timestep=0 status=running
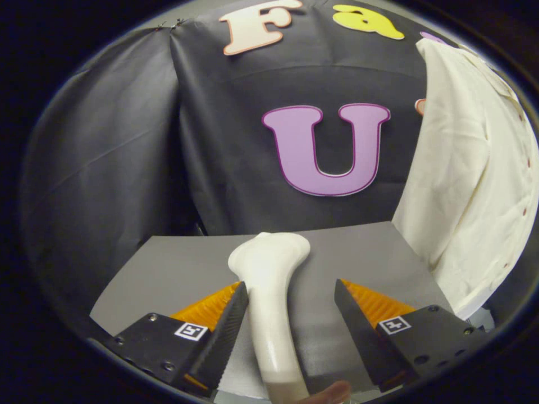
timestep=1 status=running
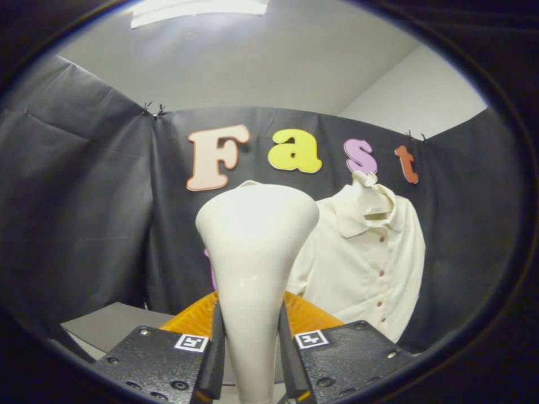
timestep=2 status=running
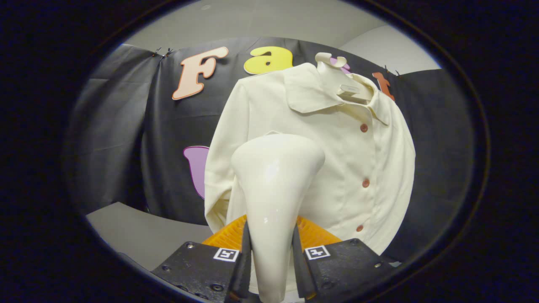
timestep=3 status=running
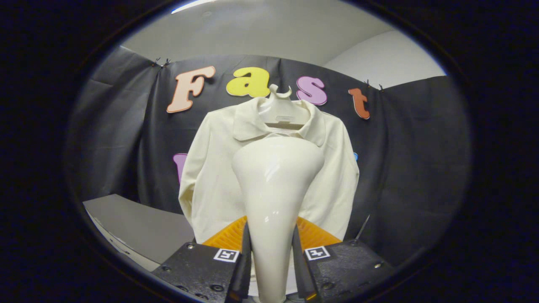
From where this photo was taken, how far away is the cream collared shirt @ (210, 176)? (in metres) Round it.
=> roughly 0.27 m
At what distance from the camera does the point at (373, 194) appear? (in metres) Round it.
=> roughly 0.70 m
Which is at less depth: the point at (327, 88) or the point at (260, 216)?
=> the point at (260, 216)
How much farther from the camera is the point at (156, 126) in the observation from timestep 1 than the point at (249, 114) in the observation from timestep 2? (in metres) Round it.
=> 0.52 m
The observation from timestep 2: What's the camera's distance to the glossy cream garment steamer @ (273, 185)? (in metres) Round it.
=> roughly 0.11 m
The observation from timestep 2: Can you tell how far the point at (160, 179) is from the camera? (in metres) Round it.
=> roughly 0.46 m
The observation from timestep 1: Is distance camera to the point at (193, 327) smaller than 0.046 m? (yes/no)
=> no
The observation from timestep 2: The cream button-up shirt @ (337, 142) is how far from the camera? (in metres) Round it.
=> roughly 0.17 m
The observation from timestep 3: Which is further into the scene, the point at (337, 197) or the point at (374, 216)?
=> the point at (374, 216)
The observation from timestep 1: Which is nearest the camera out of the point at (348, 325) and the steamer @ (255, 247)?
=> the point at (348, 325)
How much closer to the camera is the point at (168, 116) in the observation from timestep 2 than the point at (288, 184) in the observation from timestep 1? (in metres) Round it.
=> 0.28 m
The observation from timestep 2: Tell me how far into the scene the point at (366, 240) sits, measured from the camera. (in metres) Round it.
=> roughly 0.17 m
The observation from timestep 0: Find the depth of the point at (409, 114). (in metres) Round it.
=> roughly 0.33 m
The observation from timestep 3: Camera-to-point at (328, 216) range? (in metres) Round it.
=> roughly 0.29 m
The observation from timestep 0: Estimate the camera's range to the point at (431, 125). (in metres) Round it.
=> roughly 0.13 m
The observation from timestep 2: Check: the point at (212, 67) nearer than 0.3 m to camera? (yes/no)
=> no
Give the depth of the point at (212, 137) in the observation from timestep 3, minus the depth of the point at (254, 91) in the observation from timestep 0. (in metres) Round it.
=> -0.11 m
